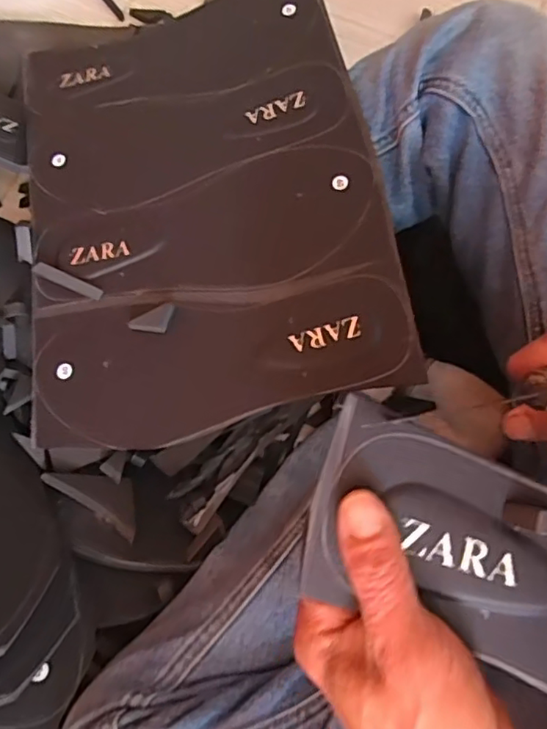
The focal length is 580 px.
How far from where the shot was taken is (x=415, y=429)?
0.243m

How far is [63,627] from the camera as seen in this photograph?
36.3 cm

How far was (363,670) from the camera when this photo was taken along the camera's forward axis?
0.739ft

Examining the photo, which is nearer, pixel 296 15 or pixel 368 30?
pixel 296 15

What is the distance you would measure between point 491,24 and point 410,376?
0.233 meters

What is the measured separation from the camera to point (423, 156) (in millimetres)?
405

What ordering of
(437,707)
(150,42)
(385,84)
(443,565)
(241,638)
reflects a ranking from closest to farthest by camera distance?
(437,707) → (443,565) → (241,638) → (385,84) → (150,42)

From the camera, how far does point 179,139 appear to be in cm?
43.7

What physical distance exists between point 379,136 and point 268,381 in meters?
0.195

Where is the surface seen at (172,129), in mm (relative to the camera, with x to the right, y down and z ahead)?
(-79, -183, 441)

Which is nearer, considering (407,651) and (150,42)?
(407,651)

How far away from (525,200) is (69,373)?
32.7 centimetres

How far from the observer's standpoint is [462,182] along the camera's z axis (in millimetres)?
401

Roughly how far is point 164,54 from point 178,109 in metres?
0.056

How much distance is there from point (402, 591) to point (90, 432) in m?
0.240

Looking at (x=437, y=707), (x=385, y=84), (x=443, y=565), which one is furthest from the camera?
(x=385, y=84)

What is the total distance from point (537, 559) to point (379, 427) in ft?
0.253

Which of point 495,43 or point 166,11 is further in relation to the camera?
point 166,11

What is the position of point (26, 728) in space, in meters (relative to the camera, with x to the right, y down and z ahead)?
(-0.139, 0.204, 0.342)

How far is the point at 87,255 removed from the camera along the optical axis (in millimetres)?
421

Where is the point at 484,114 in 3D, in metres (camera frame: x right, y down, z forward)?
(0.139, -0.165, 0.377)

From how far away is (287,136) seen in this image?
41.4 centimetres

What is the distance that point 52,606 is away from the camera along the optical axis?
363 mm
